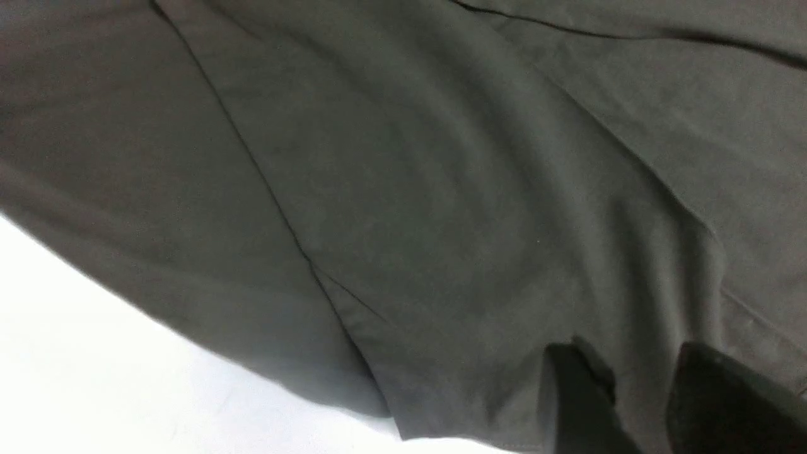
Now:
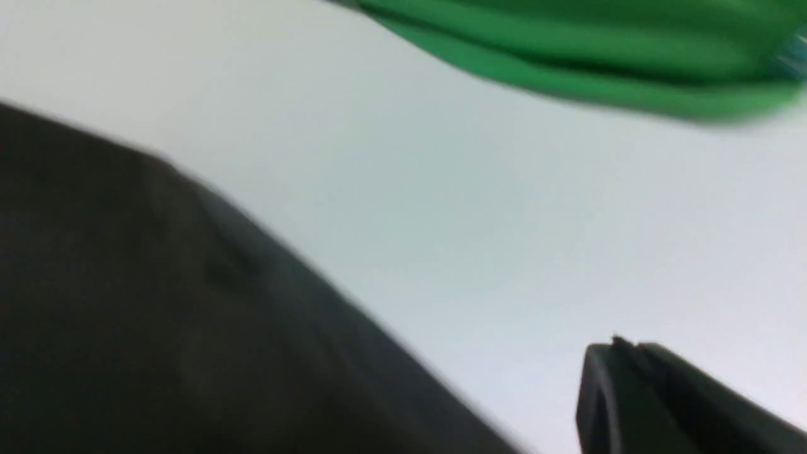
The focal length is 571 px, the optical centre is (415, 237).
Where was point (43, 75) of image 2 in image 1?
out of view
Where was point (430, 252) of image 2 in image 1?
out of view
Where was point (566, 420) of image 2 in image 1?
out of view
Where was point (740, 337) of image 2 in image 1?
out of view
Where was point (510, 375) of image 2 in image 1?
out of view
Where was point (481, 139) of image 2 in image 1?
out of view
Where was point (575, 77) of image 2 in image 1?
out of view
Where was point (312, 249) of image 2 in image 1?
out of view
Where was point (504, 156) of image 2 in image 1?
out of view
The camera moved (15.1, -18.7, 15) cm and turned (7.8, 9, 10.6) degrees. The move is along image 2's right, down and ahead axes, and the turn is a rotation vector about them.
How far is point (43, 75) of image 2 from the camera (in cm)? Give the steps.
In image 1: out of view, so can't triangulate
Depth ≈ 25.6 cm
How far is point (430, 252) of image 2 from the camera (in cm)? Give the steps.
In image 1: out of view, so can't triangulate
Depth ≈ 24.9 cm
